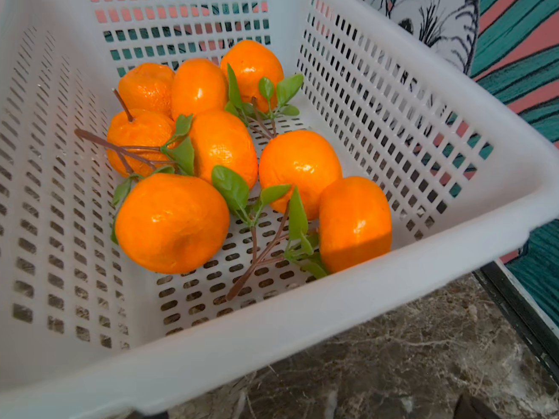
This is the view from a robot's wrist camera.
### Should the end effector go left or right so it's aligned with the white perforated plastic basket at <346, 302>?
Hmm, right.

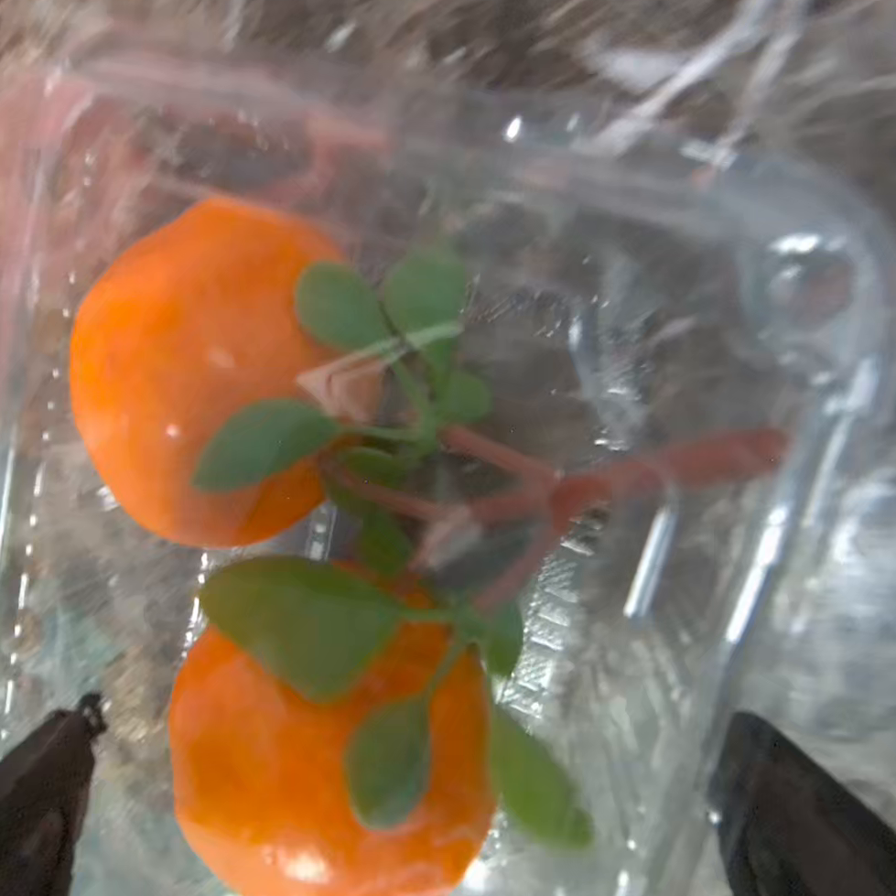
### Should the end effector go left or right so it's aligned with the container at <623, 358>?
Hmm, right.

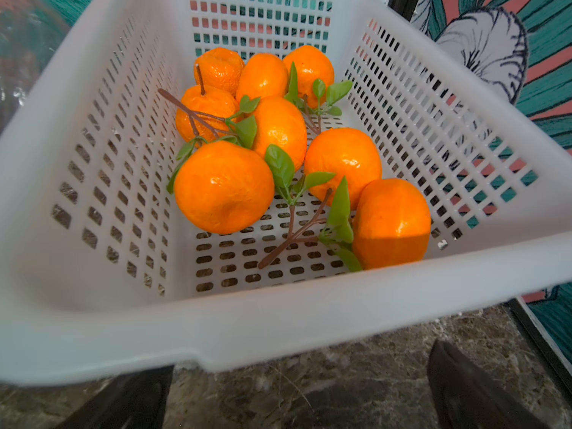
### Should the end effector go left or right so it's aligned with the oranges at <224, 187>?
Hmm, left.

